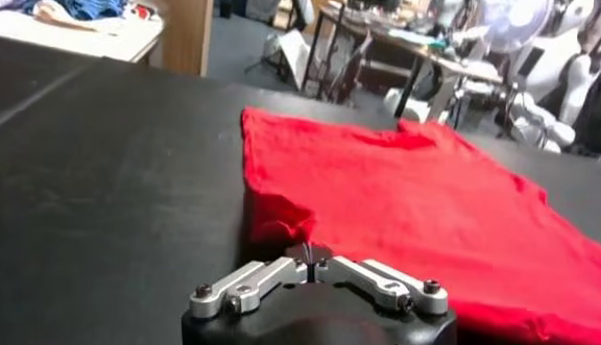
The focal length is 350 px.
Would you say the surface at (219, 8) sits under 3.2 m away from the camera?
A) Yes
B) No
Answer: B)
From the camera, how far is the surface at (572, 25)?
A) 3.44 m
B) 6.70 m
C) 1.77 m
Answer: C)
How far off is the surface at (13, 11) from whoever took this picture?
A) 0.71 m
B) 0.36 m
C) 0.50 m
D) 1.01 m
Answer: A)
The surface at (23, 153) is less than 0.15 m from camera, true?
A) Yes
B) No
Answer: B)
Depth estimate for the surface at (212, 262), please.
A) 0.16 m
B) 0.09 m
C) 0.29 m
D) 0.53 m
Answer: C)
